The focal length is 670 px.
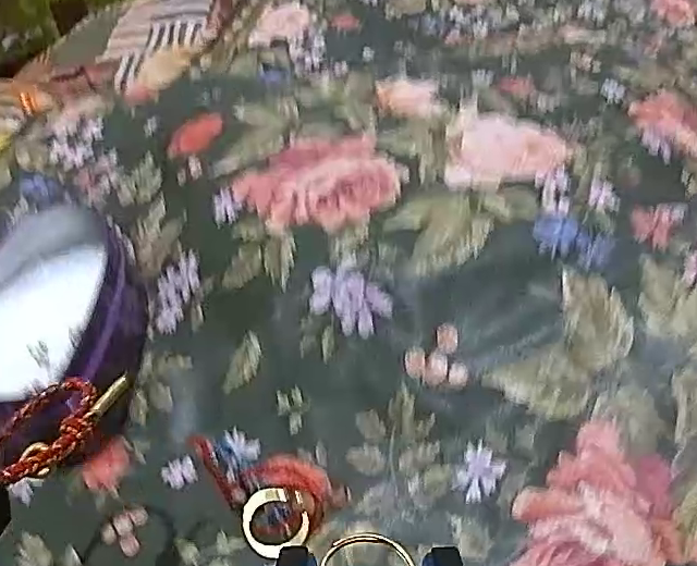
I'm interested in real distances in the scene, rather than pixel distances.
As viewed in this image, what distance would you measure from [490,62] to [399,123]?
134 mm

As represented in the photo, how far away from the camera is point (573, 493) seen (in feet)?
0.546

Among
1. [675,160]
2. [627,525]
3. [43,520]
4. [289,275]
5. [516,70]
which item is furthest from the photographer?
[516,70]

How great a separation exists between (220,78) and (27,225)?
140 mm

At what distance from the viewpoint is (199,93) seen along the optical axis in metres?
0.333

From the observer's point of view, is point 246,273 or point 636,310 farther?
point 246,273

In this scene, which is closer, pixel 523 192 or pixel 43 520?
pixel 43 520

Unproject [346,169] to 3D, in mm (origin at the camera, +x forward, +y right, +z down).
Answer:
(250, -1, -43)

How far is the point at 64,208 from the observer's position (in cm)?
24.7

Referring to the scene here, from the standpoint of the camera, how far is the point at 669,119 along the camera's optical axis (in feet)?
1.092

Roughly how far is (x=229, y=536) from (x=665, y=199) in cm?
18.5

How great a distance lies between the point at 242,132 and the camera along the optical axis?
0.278m

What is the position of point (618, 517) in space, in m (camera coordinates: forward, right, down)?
(0.158, 0.071, 0.059)

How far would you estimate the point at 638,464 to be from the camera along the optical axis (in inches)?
6.52

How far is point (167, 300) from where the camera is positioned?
0.798 feet

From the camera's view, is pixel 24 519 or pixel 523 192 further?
pixel 523 192

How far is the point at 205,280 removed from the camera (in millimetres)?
237

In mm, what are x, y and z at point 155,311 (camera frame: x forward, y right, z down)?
(243, -71, 9)

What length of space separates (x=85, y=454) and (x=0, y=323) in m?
0.063

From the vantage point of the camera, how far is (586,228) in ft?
0.675

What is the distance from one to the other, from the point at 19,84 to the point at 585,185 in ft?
3.007

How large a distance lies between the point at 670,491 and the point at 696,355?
0.134 ft

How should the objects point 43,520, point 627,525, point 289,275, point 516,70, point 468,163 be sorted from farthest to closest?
point 516,70
point 468,163
point 289,275
point 43,520
point 627,525
